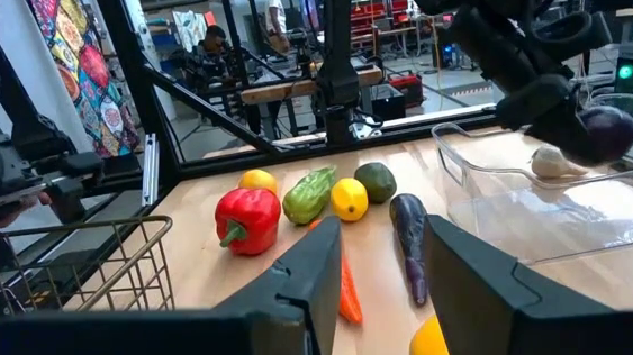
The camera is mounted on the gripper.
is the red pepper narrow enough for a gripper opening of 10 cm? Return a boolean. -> True
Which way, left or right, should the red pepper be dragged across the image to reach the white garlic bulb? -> right
